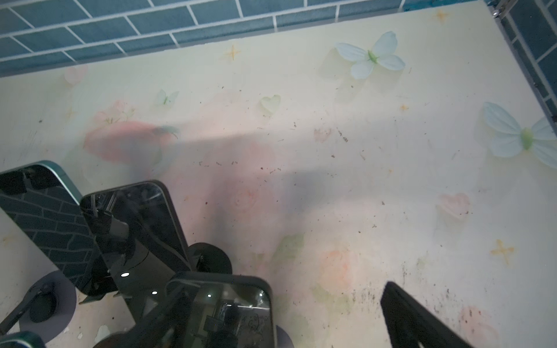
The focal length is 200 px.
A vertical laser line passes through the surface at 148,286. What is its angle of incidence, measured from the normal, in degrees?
about 35°
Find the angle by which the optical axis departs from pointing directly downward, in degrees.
about 22°
